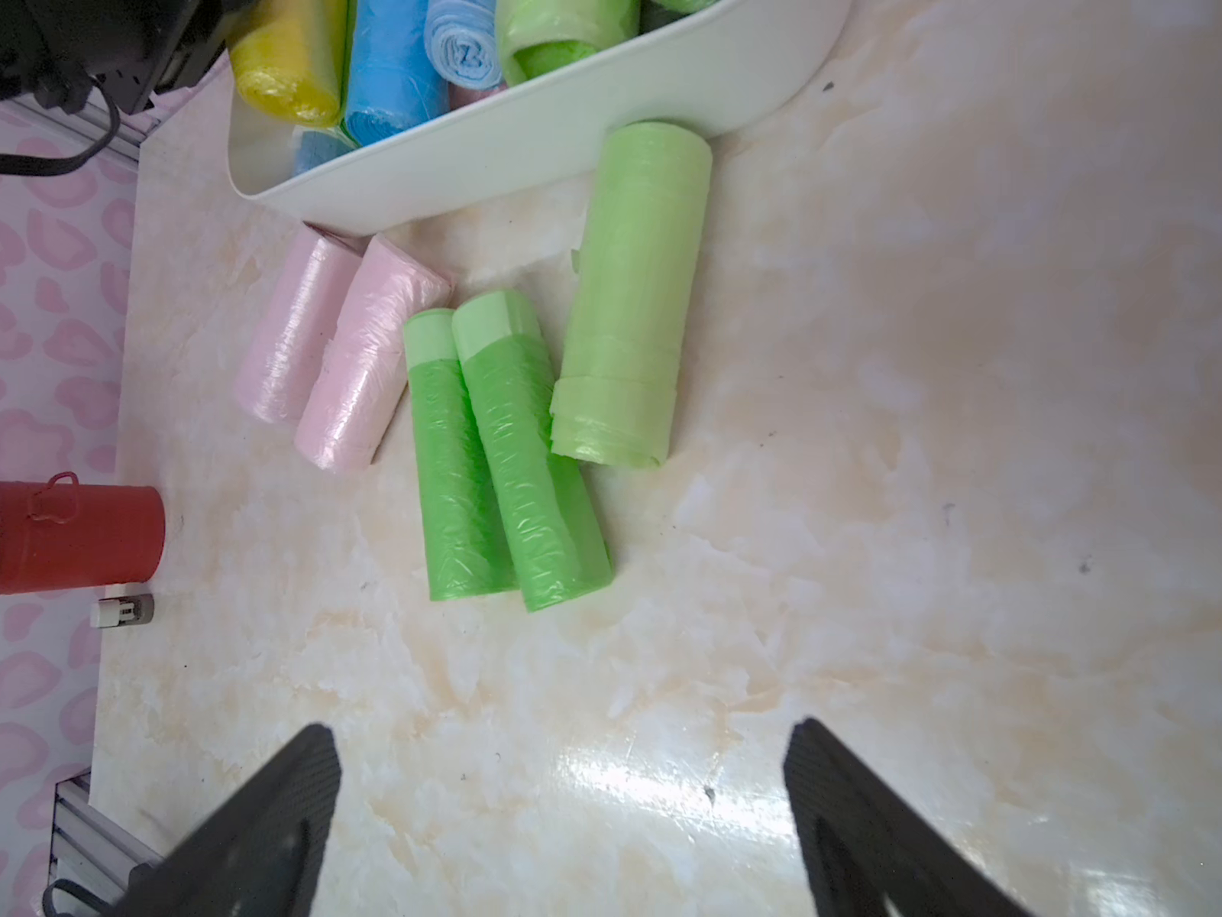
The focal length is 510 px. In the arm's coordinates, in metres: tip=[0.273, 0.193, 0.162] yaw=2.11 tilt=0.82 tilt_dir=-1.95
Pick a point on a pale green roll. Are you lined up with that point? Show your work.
Pale green roll: pixel (551, 33)
Where the gripper would land if lowered straight down: (744, 638)
Gap right in the image ≈ -0.037 m
Gap up in the image ≈ 0.212 m
Image right, in the arm's axes = (cos(yaw), sin(yaw)) = (cos(2.11), sin(2.11)) = (-0.513, 0.858)
Image up, in the arm's axes = (-sin(yaw), cos(yaw)) = (-0.858, -0.513)
Move = gap right × image right + gap up × image up = -0.037 × (-0.513, 0.858) + 0.212 × (-0.858, -0.513) = (-0.163, -0.141) m
New position = tip + move = (0.273, 0.193) + (-0.163, -0.141) = (0.110, 0.052) m
Length of the move = √((-0.163)² + (-0.141)²) = 0.216 m
Lined up (within 0.02 m)? 0.216 ≥ 0.02, so no
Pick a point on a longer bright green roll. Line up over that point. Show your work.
Longer bright green roll: pixel (469, 562)
Where the gripper would land if lowered straight down: (744, 638)
Gap right in the image ≈ -0.122 m
Gap up in the image ≈ 0.028 m
Image right, in the arm's axes = (cos(yaw), sin(yaw)) = (cos(2.11), sin(2.11)) = (-0.513, 0.858)
Image up, in the arm's axes = (-sin(yaw), cos(yaw)) = (-0.858, -0.513)
Move = gap right × image right + gap up × image up = -0.122 × (-0.513, 0.858) + 0.028 × (-0.858, -0.513) = (0.039, -0.119) m
New position = tip + move = (0.273, 0.193) + (0.039, -0.119) = (0.312, 0.074) m
Length of the move = √(0.039² + (-0.119)²) = 0.125 m
Already lined up (within 0.02 m)? 0.125 ≥ 0.02, so no
